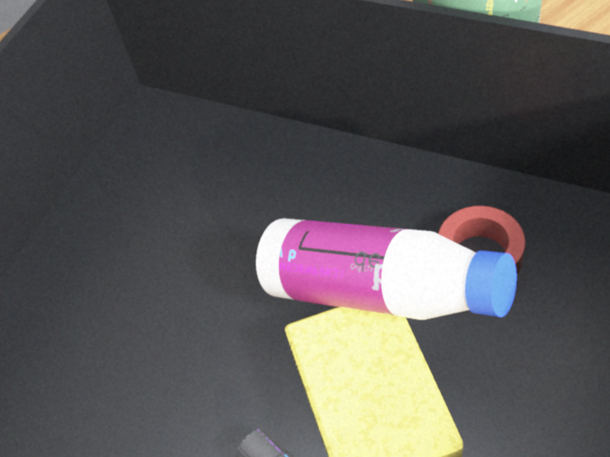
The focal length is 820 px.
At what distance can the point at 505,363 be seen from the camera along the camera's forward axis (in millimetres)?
447

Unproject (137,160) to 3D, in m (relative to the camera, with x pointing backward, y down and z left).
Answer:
(-0.572, -0.047, 0.118)

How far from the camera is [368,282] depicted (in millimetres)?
401

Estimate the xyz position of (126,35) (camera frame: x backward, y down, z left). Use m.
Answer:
(-0.577, -0.136, 0.126)

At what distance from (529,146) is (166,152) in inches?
9.67

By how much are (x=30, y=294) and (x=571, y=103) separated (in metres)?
0.348

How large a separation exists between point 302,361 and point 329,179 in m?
0.156

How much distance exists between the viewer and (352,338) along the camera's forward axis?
0.426m

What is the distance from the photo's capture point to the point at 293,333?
1.417 feet

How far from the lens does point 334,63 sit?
51.3 centimetres

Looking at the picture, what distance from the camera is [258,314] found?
486 millimetres

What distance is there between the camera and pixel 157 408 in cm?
45.8

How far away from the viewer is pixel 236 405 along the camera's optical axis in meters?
0.453

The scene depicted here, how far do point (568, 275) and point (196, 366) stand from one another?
0.729ft

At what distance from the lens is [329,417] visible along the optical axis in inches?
15.82

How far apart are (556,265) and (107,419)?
274 millimetres

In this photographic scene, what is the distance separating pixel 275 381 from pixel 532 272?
0.536 ft

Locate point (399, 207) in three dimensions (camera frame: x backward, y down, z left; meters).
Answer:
(-0.519, -0.013, -0.060)
